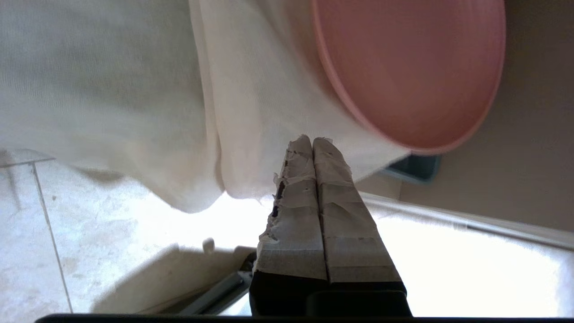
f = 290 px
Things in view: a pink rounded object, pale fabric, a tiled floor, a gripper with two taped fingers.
(1) The spot at (258, 147) or the spot at (21, 94): which one is nearer the camera?
Solution: The spot at (21, 94).
(2) Give me the direct distance from the point at pixel (412, 67) to the point at pixel (134, 89). (in inches) Round it.
Solution: 8 inches.
(3) Find the difference in distance from the camera, the point at pixel (412, 67) versus the point at pixel (134, 89). (in inches) Round it.
Solution: 3 inches.
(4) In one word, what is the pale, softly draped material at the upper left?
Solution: Fabric
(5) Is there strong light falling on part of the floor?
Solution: Yes, there is.
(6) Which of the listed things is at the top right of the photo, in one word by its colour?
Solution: Pink
